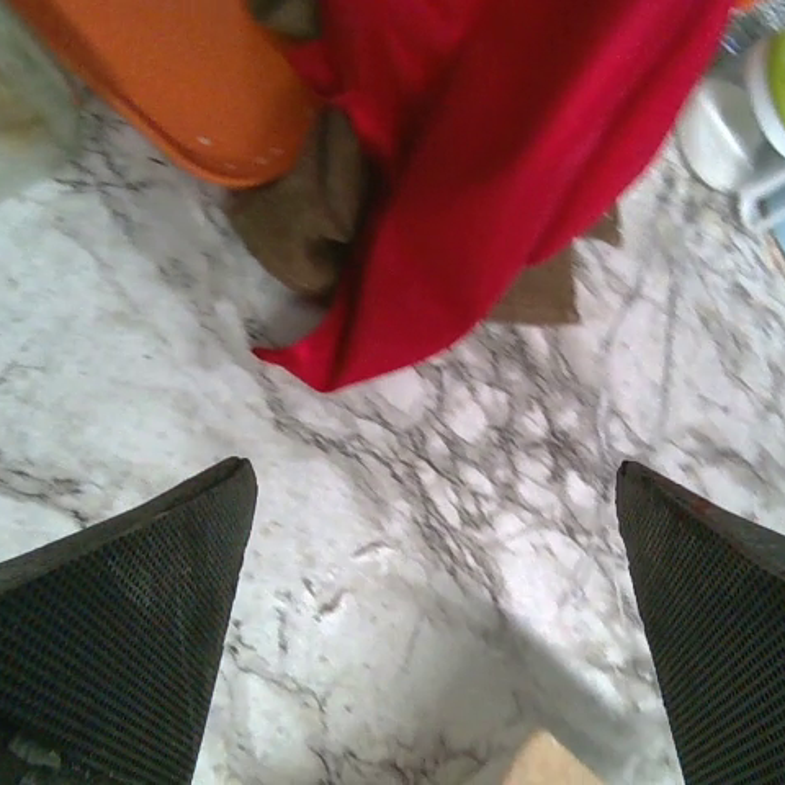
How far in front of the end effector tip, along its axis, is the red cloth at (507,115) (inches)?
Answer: roughly 6.2in
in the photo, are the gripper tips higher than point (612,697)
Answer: yes
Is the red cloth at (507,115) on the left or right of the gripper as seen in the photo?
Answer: right
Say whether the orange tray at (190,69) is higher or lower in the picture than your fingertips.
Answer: higher
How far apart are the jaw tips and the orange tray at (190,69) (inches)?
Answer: roughly 9.0in
